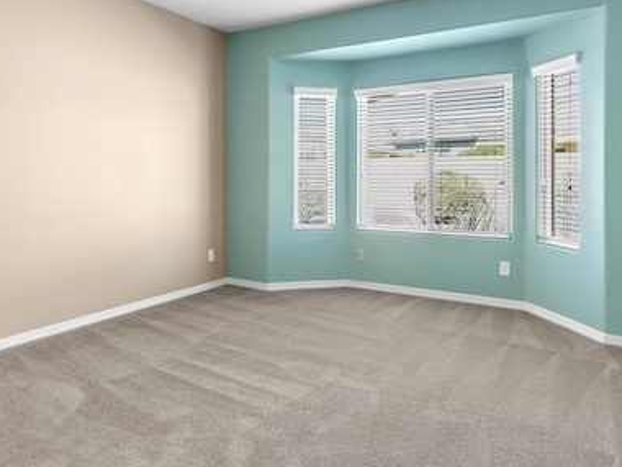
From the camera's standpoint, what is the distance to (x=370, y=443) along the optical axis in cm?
228

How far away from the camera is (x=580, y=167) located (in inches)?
148

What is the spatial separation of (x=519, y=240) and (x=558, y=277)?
54 centimetres

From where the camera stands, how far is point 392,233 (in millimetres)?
5079

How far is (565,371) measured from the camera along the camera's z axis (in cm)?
313

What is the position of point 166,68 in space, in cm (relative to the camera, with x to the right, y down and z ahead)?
(-145, -166, 446)

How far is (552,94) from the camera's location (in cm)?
403

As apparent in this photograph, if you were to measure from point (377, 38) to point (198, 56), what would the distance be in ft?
6.32

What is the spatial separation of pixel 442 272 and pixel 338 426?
2.76 meters

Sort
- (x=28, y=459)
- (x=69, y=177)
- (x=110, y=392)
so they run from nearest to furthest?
(x=28, y=459)
(x=110, y=392)
(x=69, y=177)

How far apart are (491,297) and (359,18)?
299 centimetres

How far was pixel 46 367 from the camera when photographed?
10.1 ft

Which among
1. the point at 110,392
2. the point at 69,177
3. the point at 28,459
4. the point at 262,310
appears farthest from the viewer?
the point at 262,310

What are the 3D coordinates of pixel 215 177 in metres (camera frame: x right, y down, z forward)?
(-1.09, -0.64, 5.20)

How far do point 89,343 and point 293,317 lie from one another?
1.66 m

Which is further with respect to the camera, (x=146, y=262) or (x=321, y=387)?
(x=146, y=262)

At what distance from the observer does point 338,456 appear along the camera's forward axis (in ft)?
7.13

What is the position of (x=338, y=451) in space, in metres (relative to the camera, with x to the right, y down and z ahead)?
(0.12, 0.97, 2.21)

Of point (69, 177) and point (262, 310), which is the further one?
point (262, 310)

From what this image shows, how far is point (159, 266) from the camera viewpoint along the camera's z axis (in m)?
4.61

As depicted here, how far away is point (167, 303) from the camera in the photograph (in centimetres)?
461

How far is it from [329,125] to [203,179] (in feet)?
5.06
